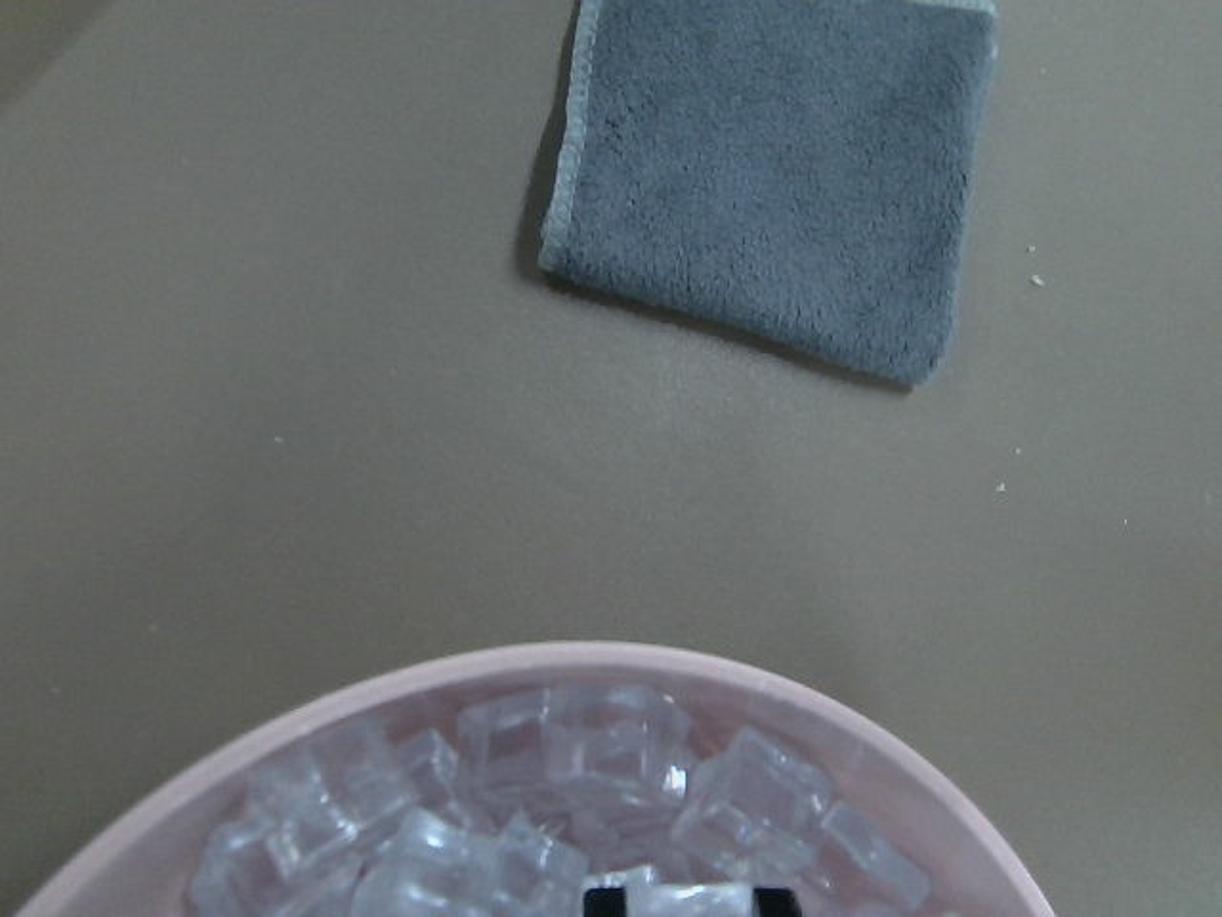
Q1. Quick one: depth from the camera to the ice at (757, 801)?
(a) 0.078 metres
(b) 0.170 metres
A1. b

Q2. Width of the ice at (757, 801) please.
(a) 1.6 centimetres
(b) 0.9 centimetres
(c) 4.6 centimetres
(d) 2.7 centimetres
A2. d

